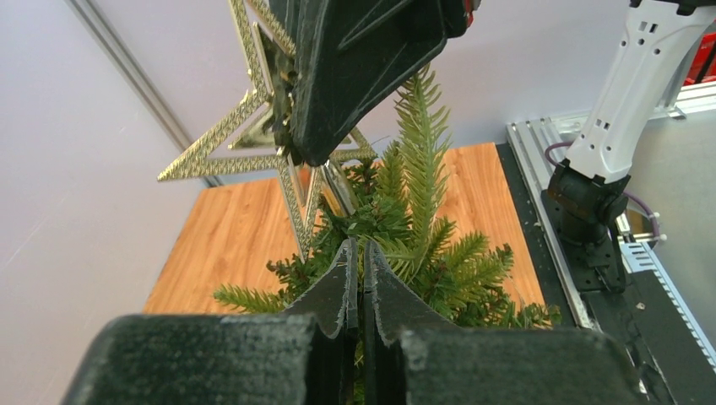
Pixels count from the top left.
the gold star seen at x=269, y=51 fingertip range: 8cm
